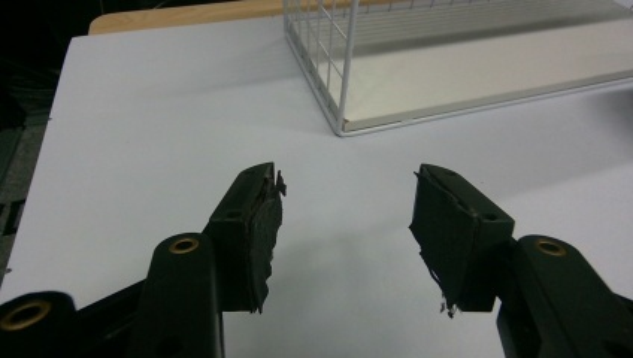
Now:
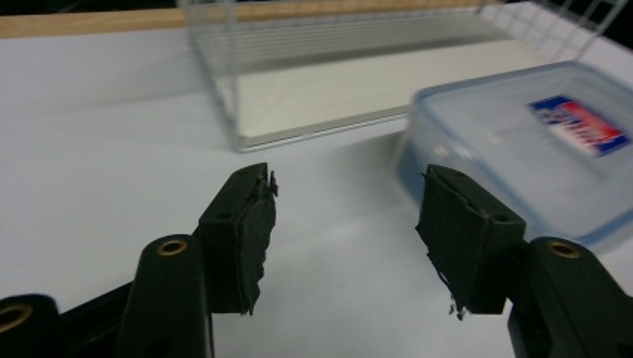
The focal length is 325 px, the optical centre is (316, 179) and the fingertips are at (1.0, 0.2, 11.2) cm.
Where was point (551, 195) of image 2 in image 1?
out of view
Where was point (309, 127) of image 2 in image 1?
[409, 113]
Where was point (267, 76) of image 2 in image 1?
[365, 61]
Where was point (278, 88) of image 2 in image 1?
[376, 73]
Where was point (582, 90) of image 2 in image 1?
out of view
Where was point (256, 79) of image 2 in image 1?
[356, 64]
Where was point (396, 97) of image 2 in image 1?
[497, 84]
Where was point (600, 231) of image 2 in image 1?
out of view
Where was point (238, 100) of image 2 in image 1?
[345, 84]
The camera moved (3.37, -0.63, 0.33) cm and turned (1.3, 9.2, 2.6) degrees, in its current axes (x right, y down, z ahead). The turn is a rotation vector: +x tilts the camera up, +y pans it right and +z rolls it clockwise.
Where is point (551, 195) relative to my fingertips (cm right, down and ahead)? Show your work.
In image 1: out of view, so can't triangulate
Depth ≈ 15.8 cm
Right of the camera = (x - centre x) * depth / focal length = (551 - 316) * 15.8 / 325 = 11.4 cm
Down from the camera = (y - centre y) * depth / focal length = (195 - 179) * 15.8 / 325 = 0.8 cm
Offset = (right, down, depth) - fingertips = (11.4, 0.8, 15.8) - (1.0, 0.2, 11.2) = (10.4, 0.6, 4.6) cm
Between the fingers? no
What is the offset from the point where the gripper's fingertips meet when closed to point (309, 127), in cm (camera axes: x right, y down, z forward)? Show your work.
In image 1: (409, 113)
Lens distortion: small
Without the rotation = (409, 113) rotated by (-1.3, -9.2, -2.6) degrees = (352, 120)
Shift in x = 352 - 309 = 43 px
Pixels from centre = 352 - 316 = 36 px
Depth = (focal length * move right - pixels from centre * move ahead) / shift = (325 * 3.37 - 36 * 0.33) / 43 = (1095.25 - 11.88) / 43 = 1083.37 / 43 = 25.2 cm
Right of the camera = (x - centre x) * depth / focal length = (309 - 316) * 25.2 / 325 = -0.5 cm
Down from the camera = (y - centre y) * depth / focal length = (127 - 179) * 25.2 / 325 = -4.0 cm
Offset = (right, down, depth) - fingertips = (-0.5, -4.0, 25.2) - (1.0, 0.2, 11.2) = (-1.5, -4.2, 14.0) cm
Between the fingers? no
